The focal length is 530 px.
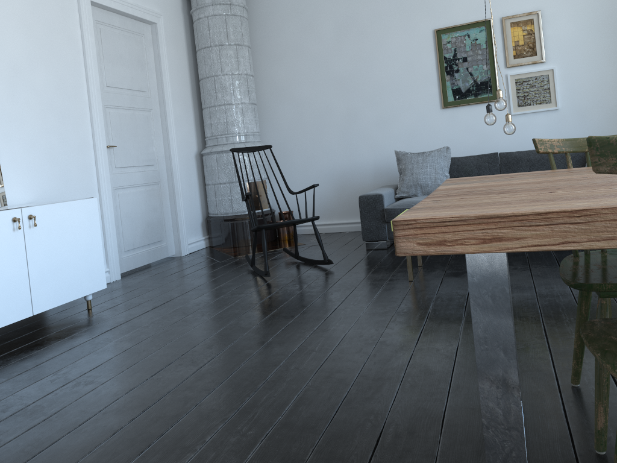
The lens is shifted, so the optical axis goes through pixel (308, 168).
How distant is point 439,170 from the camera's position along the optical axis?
15.9 feet

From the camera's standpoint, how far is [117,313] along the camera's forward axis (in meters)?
3.32

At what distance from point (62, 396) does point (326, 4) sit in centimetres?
474

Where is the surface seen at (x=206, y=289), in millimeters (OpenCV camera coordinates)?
(-720, 856, 3740)

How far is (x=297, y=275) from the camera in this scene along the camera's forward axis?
12.8ft

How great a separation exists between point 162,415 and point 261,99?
4.59 meters

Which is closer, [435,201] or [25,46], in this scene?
[435,201]

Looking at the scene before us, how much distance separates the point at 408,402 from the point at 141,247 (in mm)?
3658

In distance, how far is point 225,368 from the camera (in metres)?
2.23

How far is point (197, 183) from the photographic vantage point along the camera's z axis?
5782mm

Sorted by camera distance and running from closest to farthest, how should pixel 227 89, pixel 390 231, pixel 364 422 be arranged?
pixel 364 422 → pixel 390 231 → pixel 227 89

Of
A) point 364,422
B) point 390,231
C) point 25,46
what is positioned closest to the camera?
point 364,422

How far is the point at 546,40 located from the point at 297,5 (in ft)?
8.58

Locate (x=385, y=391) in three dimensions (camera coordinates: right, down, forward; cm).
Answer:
(27, 78, 186)

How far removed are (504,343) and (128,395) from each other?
1550mm

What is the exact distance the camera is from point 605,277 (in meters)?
1.41

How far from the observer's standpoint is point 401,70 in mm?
5581

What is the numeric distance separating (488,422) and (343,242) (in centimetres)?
409

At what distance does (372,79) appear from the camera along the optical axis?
18.7ft

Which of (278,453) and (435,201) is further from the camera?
(278,453)

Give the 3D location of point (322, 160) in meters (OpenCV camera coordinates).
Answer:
(0.15, -0.09, 5.92)

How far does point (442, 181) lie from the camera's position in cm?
480

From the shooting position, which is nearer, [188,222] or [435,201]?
[435,201]
